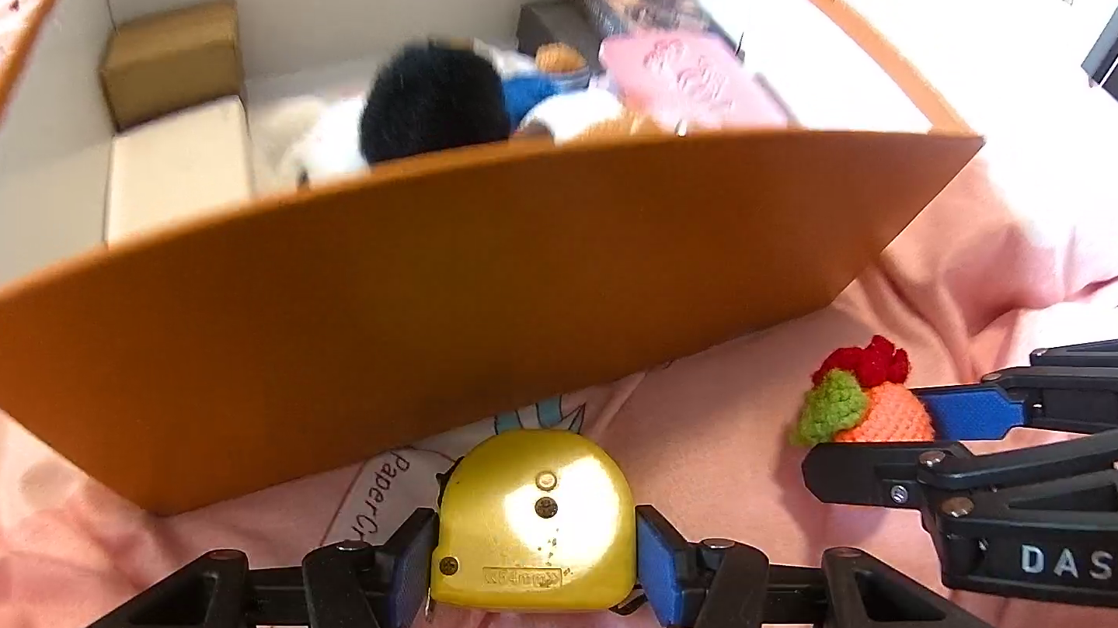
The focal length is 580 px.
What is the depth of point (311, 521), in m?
0.166
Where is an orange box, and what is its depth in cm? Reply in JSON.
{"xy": [398, 323], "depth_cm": 11.7}
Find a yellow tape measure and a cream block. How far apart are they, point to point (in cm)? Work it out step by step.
Yellow tape measure: at (534, 522), depth: about 14.2 cm
Cream block: at (179, 164), depth: about 18.3 cm
Difference in the image plane: about 18.3 cm
Depth difference = 18.3 - 14.2 = 4.1 cm
Total distance = sqrt(difference in the image plane^2 + depth difference^2) = sqrt(18.3^2 + 4.1^2) = 18.8 cm
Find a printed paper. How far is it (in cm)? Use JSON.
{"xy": [382, 484], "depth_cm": 17.8}
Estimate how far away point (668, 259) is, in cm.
14.0
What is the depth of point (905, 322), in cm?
23.4
